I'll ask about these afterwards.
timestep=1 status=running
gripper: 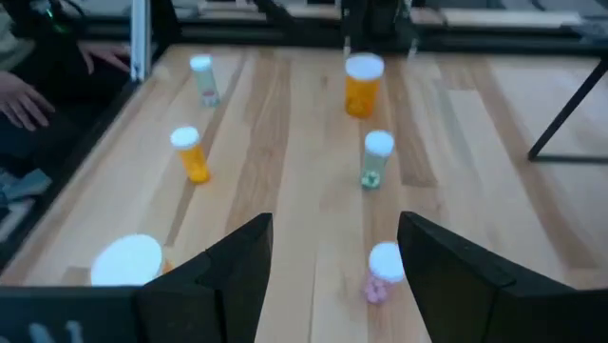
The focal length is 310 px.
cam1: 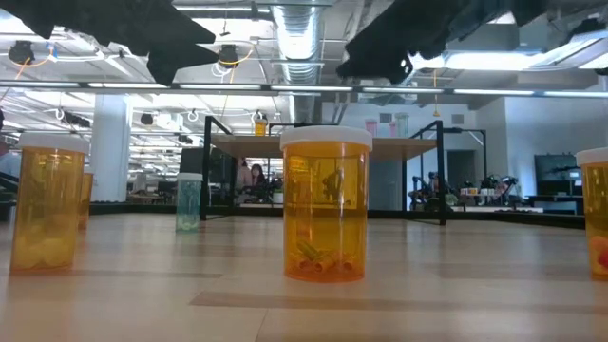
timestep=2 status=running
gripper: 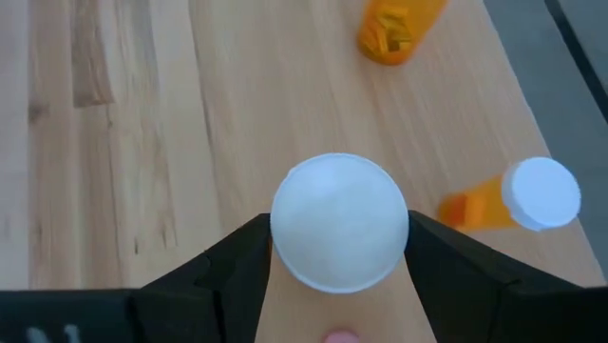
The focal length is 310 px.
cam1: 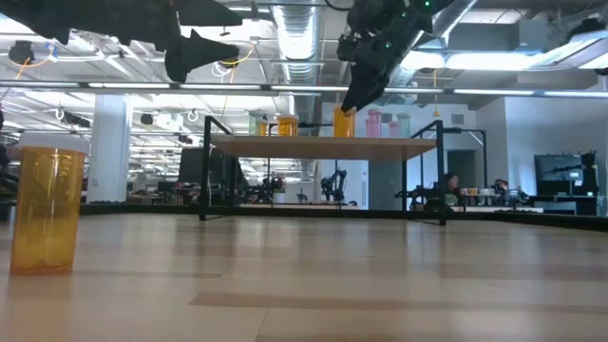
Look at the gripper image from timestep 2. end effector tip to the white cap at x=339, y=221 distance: 0.5 inches
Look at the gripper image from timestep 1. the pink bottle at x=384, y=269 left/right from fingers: right 1.6 inches
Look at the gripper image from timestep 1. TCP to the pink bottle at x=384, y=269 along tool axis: 3.0 inches
